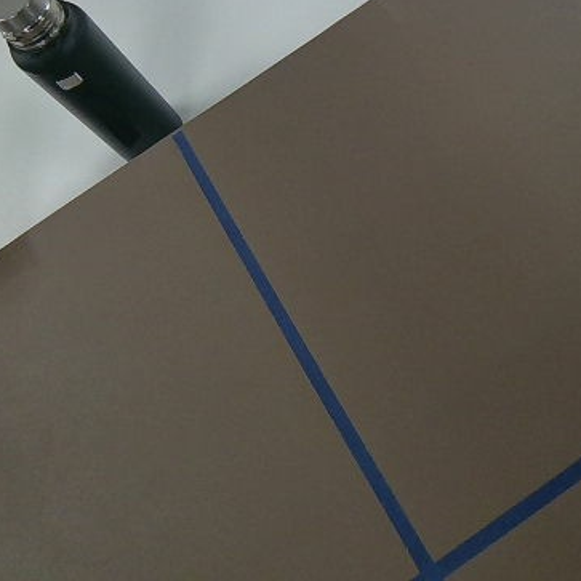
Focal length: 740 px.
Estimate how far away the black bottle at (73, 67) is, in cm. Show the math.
Physical size ~ 6.6 cm
Opposite edges: (49, 91), (105, 36)
Size in the image = sqrt((105 - 49)**2 + (91 - 36)**2) = 78 px
Distance = focal length * physical size / size in the image = 740 * 6.6 / 78 = 62.6 cm
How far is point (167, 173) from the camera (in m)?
0.62
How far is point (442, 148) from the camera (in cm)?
56.9
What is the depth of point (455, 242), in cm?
53.4
